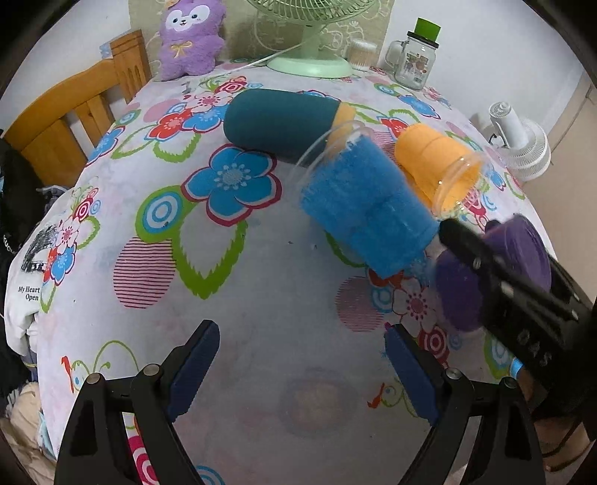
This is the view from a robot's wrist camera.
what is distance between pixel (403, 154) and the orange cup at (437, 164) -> 4.5 cm
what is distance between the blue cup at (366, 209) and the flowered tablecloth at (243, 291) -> 8.7 cm
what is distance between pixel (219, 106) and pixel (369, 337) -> 30.8 cm
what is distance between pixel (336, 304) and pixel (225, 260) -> 7.8 cm
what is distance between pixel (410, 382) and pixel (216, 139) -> 25.3 cm
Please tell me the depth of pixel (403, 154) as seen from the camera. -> 18.7 cm
